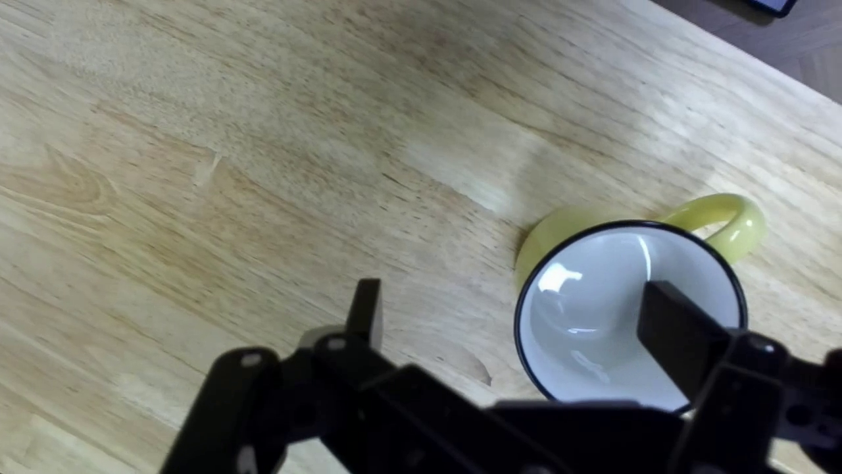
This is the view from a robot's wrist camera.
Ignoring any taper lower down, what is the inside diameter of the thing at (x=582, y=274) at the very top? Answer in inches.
3.4

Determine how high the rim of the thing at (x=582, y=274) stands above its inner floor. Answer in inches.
3.2

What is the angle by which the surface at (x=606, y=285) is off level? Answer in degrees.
3

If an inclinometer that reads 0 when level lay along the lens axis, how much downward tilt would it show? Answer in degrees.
75

